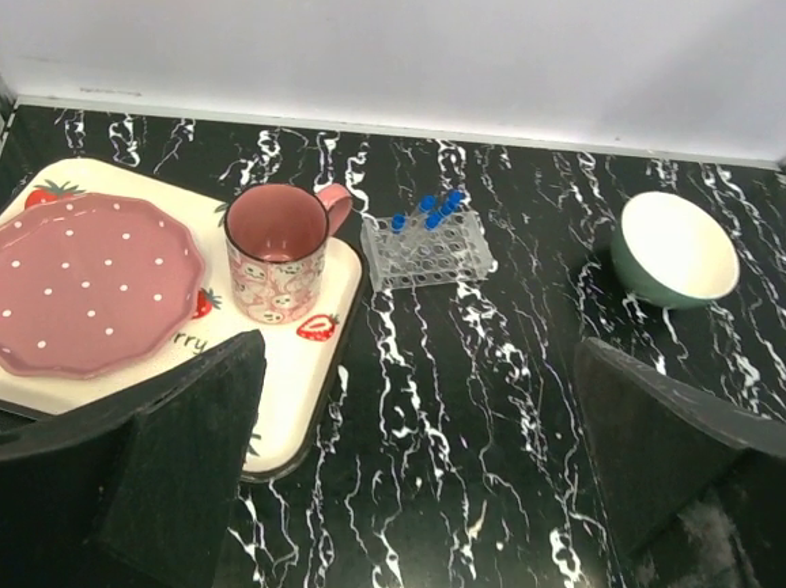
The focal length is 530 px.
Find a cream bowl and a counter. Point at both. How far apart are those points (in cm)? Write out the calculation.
Cream bowl: at (672, 249), depth: about 67.6 cm
Counter: at (509, 395), depth: about 55.2 cm
Gap across the image: about 27.9 cm
Depth gap = 67.6 - 55.2 = 12.4 cm
Straight-line distance = sqrt(gap across the image^2 + depth gap^2) = sqrt(27.9^2 + 12.4^2) = 30.5 cm
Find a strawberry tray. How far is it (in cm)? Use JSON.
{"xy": [298, 414], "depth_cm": 48.1}
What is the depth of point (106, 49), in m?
0.578
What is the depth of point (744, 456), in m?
0.072
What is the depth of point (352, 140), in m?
0.689
